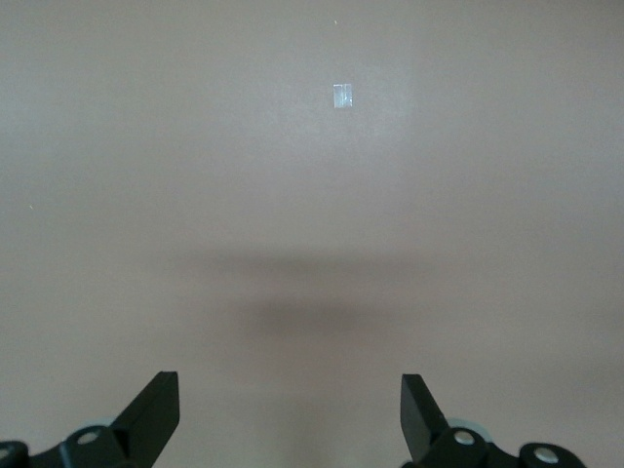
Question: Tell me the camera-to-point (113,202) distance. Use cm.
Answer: Looks like 54.4 cm.

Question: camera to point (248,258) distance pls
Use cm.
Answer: Its depth is about 55.5 cm.

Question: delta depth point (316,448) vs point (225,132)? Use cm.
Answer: My estimate is 9.7 cm.

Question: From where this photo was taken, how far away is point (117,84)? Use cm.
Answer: About 51.1 cm.

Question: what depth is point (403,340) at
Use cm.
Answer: Close to 57.2 cm.

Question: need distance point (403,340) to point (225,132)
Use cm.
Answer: They're about 40.0 cm apart.

